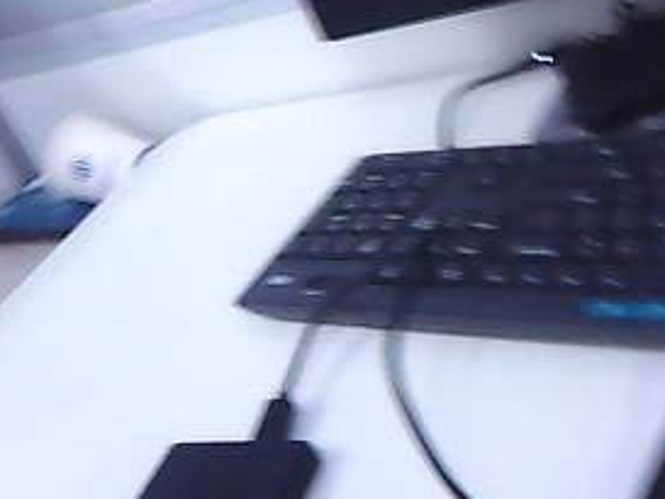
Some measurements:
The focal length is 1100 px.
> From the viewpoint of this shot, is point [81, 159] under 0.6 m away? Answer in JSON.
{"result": false}
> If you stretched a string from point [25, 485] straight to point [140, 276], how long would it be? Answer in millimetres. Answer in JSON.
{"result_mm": 176}
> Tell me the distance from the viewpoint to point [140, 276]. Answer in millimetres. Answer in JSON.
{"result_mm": 713}
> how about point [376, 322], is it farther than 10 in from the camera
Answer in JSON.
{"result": true}
